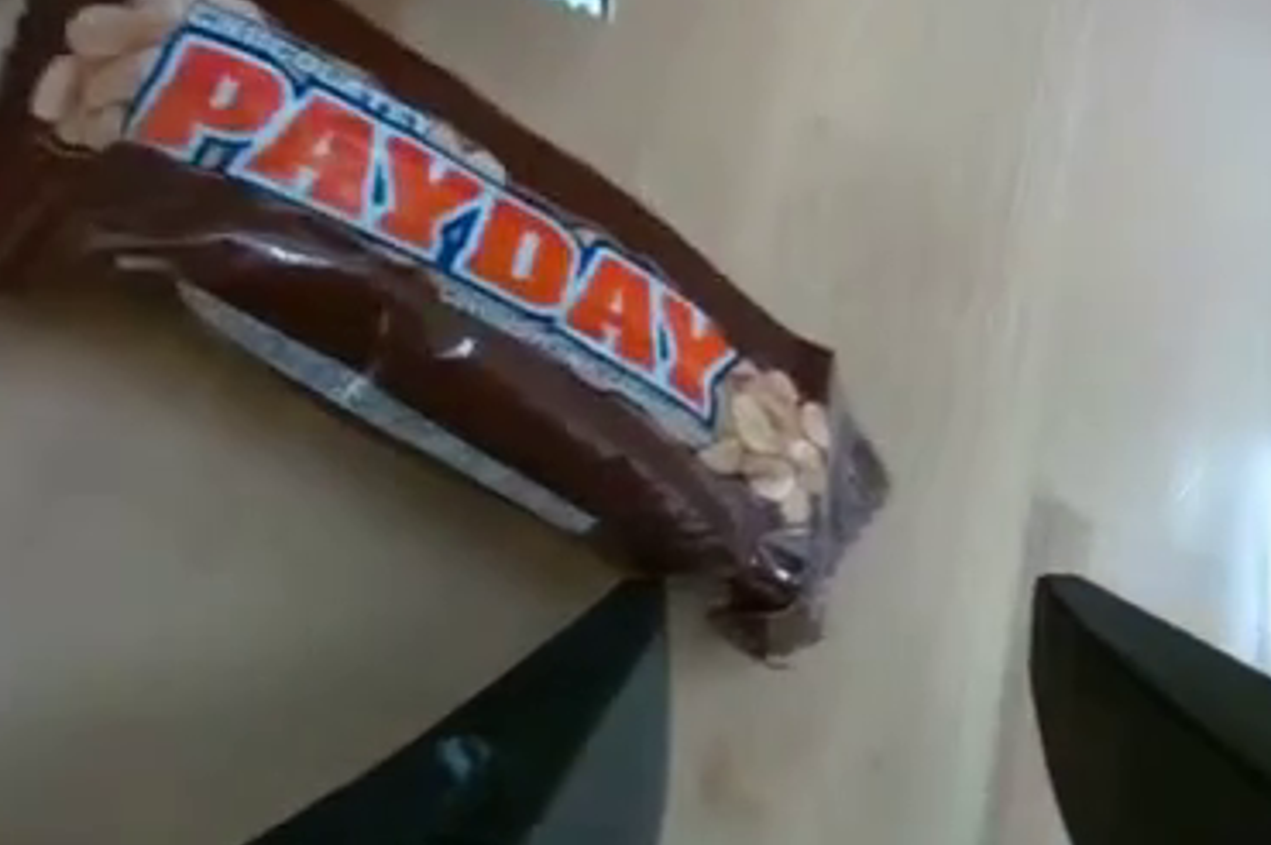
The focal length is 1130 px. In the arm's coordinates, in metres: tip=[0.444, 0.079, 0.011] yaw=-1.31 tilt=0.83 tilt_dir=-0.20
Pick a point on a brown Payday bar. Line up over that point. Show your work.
Brown Payday bar: pixel (386, 286)
Going straight down, the gripper lands at: (802, 664)
Offset right in the image ≈ -0.050 m
Offset up in the image ≈ 0.024 m
Image right, in the arm's axes = (cos(yaw), sin(yaw)) = (cos(-1.31), sin(-1.31)) = (0.258, -0.966)
Image up, in the arm's axes = (-sin(yaw), cos(yaw)) = (0.966, 0.258)
Move = offset right × image right + offset up × image up = -0.050 × (0.258, -0.966) + 0.024 × (0.966, 0.258) = (0.010, 0.054) m
Target = tip + move = (0.444, 0.079) + (0.010, 0.054) = (0.454, 0.133) m
Length of the move = √(0.010² + 0.054²) = 0.055 m
Lined up already (within 0.02 m)? 0.055 ≥ 0.02, so no
